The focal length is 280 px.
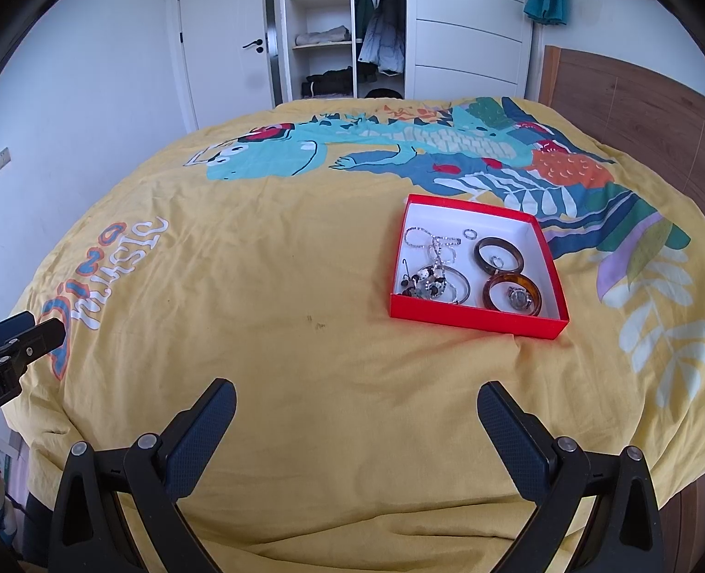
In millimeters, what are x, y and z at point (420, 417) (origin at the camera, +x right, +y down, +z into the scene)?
(58, 110, 219)

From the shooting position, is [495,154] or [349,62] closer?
[495,154]

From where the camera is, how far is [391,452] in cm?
20.1

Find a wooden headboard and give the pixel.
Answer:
(626,106)

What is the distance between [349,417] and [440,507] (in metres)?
0.112

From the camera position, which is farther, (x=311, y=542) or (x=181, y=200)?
(x=181, y=200)

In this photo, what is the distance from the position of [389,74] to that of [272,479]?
1.798 m

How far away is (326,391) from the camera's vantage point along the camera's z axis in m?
0.244

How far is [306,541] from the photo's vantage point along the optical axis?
0.153 metres

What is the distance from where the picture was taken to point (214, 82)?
1628 millimetres

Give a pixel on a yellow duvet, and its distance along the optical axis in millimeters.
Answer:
(304,354), 272 millimeters

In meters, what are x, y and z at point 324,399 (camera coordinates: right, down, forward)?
(-0.025, 0.100, 0.238)

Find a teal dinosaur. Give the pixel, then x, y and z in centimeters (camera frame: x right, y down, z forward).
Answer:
(267, 159), at (-21.1, -31.7, 63.3)

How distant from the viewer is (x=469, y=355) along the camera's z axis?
0.256 m

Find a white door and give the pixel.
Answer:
(230, 46)

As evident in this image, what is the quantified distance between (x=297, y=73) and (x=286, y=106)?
57.9cm

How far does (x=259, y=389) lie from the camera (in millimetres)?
245

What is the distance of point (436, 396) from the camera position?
230mm

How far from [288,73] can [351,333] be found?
1.621m

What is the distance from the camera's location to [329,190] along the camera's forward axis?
492 mm

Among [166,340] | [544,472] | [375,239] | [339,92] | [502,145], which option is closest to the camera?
[544,472]
